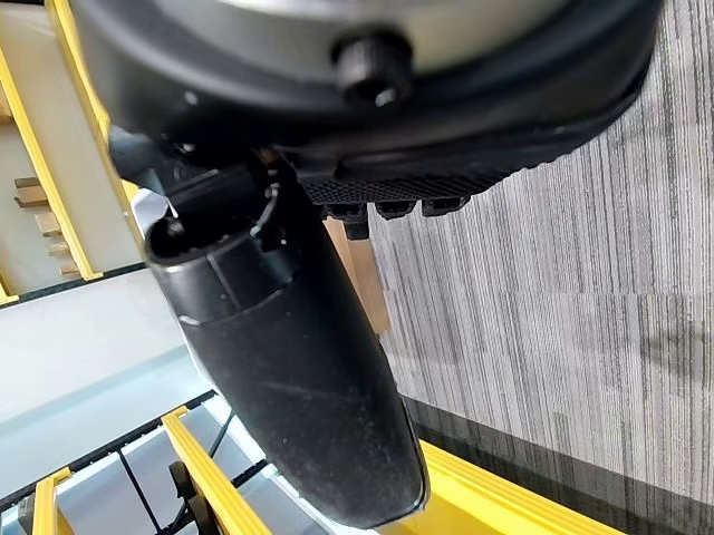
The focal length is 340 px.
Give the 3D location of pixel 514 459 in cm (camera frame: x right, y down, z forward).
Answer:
(41.1, 46.4, 87.8)

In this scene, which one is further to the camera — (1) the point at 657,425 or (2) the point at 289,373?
(1) the point at 657,425

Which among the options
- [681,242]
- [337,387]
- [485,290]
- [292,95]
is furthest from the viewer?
[485,290]

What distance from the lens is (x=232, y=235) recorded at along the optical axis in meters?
0.054

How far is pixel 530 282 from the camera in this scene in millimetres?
689

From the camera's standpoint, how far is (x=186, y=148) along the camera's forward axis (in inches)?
2.08

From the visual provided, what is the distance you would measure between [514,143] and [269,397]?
0.062m

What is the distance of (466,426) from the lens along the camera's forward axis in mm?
960

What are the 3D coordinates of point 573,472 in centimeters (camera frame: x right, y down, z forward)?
(49.3, 43.4, 76.7)

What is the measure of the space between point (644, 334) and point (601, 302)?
8.1cm

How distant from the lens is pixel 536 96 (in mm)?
46

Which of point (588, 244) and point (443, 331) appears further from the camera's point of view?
point (443, 331)

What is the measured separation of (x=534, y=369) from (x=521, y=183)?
1.341 feet

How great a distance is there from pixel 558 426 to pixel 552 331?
236 millimetres

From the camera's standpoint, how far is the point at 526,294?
27.80 inches

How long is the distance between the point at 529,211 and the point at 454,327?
13.89 inches

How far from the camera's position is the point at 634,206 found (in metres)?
0.523

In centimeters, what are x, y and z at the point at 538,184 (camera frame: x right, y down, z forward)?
(32.7, -17.3, 60.8)

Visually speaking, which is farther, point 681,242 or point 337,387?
point 681,242

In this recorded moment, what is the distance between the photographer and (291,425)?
0.067m

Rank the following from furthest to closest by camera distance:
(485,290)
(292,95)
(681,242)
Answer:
(485,290) → (681,242) → (292,95)

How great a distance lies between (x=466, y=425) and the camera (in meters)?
0.958
